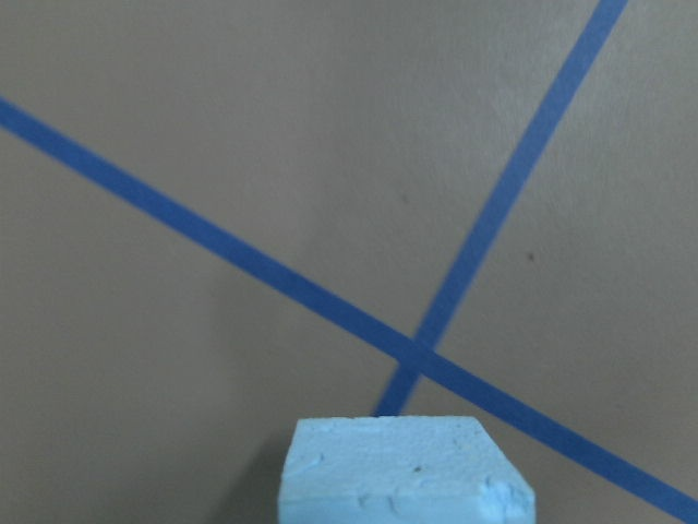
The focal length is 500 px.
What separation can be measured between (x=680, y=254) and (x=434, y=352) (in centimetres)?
11.1

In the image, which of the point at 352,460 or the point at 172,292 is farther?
the point at 172,292

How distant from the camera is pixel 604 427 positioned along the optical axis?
0.674 feet

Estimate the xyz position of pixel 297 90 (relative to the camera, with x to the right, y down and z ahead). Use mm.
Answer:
(-22, -72, 212)

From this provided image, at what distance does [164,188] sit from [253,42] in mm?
73

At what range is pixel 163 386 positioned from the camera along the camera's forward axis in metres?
0.206

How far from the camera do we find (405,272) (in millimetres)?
208

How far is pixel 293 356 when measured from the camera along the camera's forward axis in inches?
8.10

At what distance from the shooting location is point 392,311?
20.7 centimetres

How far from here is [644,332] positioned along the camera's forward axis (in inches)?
8.18

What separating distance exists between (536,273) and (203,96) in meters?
0.158

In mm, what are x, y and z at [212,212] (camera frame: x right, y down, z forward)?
(-57, -20, 209)

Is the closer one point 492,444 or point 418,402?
point 492,444

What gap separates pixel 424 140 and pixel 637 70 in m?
0.096

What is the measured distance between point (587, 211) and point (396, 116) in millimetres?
89

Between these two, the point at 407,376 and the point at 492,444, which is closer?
the point at 492,444

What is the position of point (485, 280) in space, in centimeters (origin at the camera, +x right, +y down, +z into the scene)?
(5.6, 0.8, 20.8)

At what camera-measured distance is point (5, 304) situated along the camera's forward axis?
0.692ft

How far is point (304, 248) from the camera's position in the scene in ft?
0.683

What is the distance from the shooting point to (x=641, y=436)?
205 millimetres
